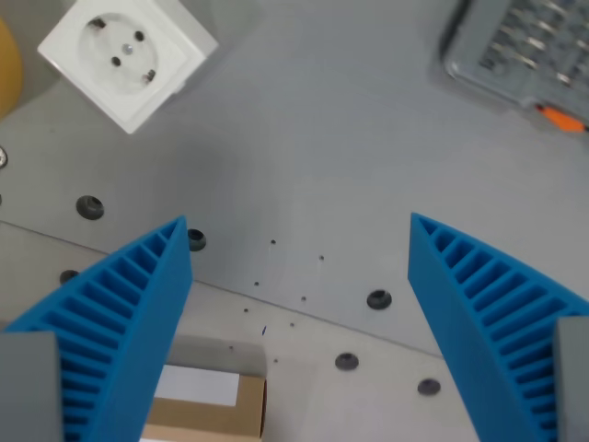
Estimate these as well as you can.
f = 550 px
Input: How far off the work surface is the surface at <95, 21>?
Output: Its height is 43 millimetres.
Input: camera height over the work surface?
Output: The camera is at 339 millimetres.
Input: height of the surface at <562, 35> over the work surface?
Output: It's 15 millimetres up.
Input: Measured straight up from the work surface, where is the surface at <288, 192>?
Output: It's 0 millimetres up.
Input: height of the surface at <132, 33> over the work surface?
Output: Its height is 32 millimetres.
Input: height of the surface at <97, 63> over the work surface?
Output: It's 40 millimetres up.
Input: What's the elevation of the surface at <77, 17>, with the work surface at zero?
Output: It's 46 millimetres up.
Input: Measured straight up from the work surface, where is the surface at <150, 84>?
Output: Its height is 49 millimetres.
